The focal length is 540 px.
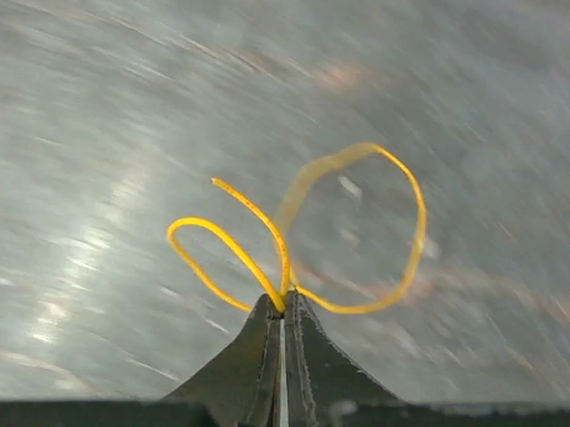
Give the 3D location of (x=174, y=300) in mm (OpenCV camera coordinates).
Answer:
(-59, 46, 281)

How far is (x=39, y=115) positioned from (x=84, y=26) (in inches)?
2.13

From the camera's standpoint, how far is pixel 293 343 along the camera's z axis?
10.4 cm

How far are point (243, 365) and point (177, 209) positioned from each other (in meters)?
0.200

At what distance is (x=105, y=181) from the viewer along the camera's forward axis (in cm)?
28.8

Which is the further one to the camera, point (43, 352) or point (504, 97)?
point (43, 352)

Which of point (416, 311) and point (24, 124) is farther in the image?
point (24, 124)

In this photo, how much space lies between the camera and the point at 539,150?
0.263 m

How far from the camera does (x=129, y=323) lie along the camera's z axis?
0.283 meters

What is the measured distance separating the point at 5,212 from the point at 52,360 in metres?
0.086

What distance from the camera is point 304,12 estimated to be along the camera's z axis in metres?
0.279

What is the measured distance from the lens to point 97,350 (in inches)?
11.21

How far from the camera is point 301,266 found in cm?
27.4

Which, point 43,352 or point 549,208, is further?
point 43,352

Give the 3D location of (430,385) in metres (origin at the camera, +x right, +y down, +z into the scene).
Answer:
(0.073, 0.087, 0.264)

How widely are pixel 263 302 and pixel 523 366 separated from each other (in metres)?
0.183

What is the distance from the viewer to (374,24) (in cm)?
27.5

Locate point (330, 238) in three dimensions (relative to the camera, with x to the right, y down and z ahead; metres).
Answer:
(0.023, 0.013, 0.273)

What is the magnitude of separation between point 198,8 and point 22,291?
0.180 meters

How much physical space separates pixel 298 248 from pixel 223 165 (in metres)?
0.058

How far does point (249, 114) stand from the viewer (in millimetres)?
281
